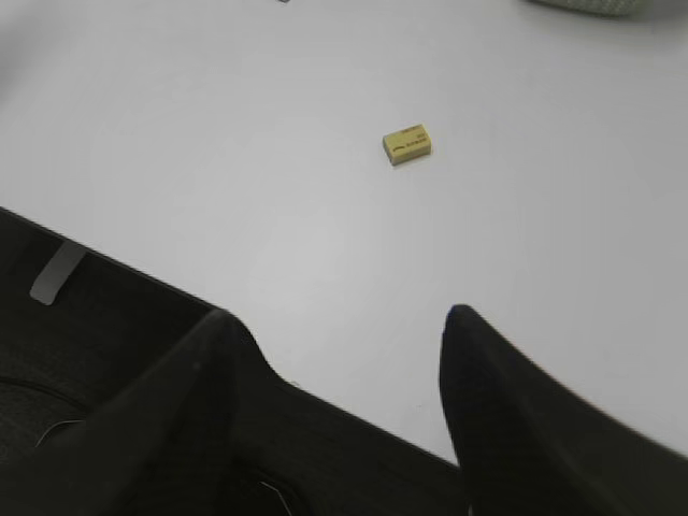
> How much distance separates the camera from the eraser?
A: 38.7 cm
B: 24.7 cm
A
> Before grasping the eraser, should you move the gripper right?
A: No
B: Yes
B
